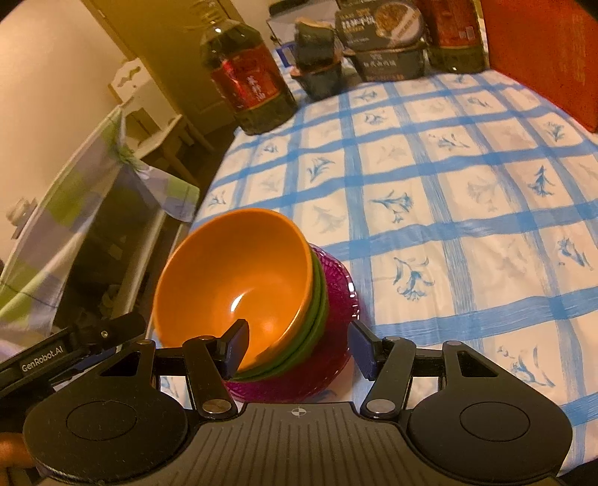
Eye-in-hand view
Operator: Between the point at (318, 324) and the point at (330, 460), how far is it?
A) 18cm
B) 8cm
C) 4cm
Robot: A
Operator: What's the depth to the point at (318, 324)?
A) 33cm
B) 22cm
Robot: B
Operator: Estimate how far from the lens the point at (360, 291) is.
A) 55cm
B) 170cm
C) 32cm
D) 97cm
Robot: C
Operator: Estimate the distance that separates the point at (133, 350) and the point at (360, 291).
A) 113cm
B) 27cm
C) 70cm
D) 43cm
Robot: B
